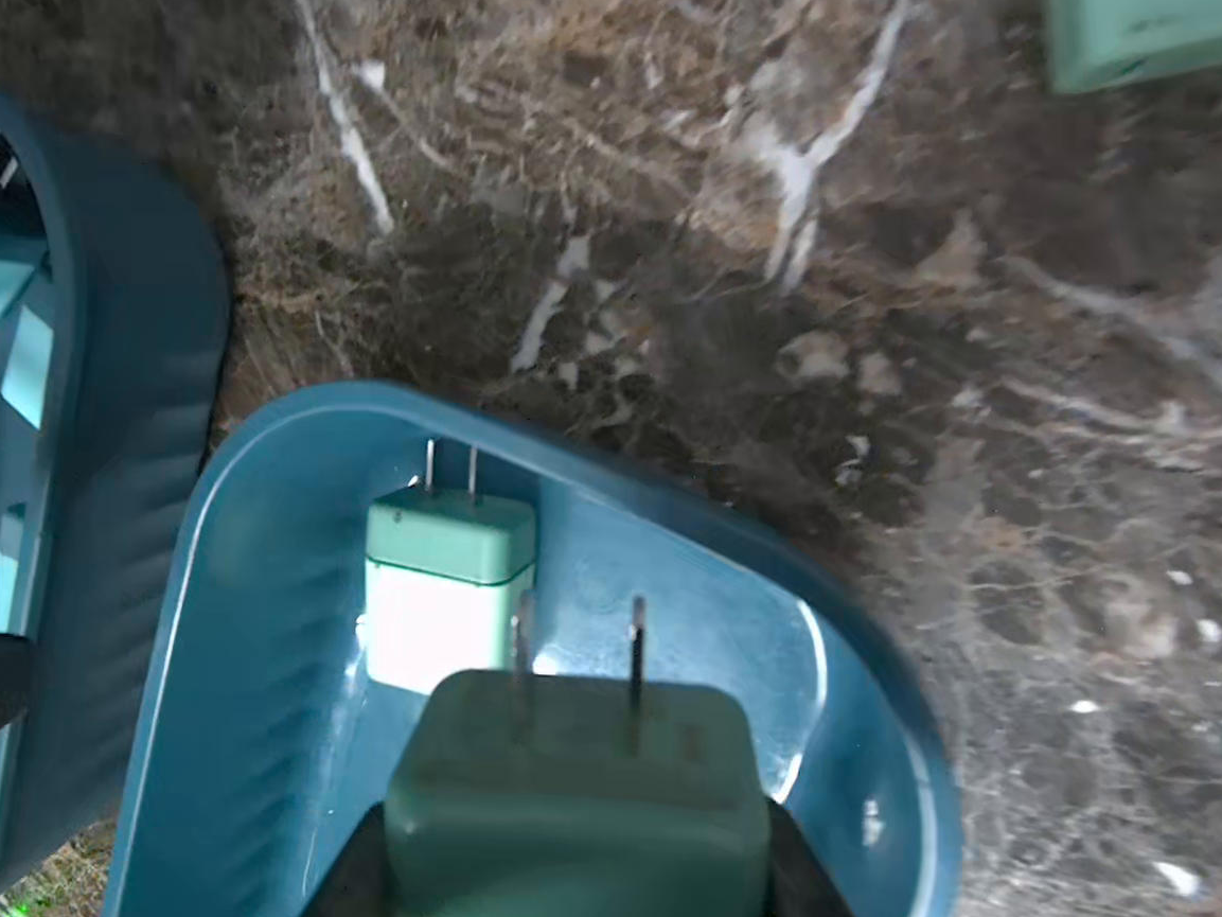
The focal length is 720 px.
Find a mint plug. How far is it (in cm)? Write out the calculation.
Pixel: (572, 910)
Edge pixels: (384, 821), (769, 821)
Apparent span = 769 - 384 = 385 px
Real span ~ 3.9 cm
Distance from the camera = focal length * real span / apparent span = 720 * 3.9 / 385 = 7.3 cm
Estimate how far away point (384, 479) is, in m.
0.200
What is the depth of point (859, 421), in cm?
17.5
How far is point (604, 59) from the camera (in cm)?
18.5
